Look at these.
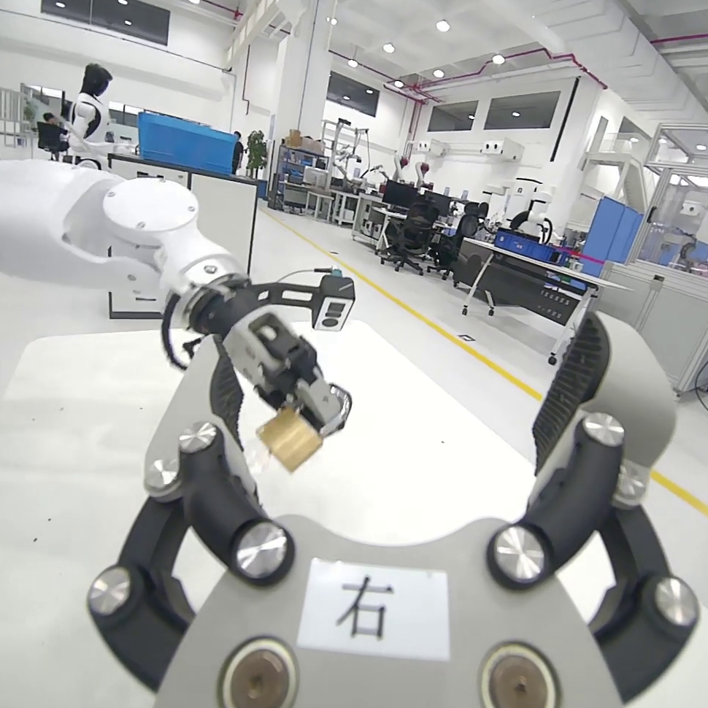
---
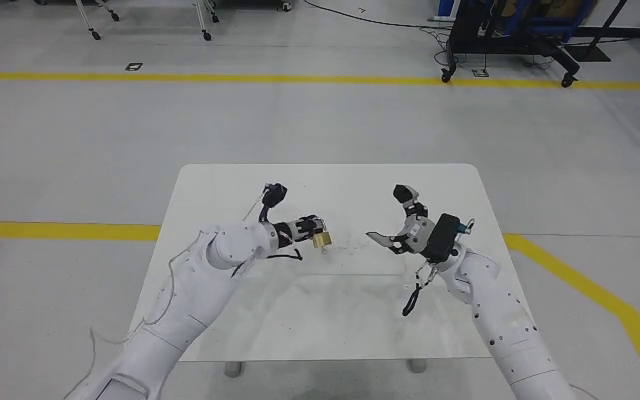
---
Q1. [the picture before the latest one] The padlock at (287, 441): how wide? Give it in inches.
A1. The padlock at (287, 441): about 1.8 inches.

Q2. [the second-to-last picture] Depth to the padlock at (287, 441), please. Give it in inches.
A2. Close to 10.8 inches.

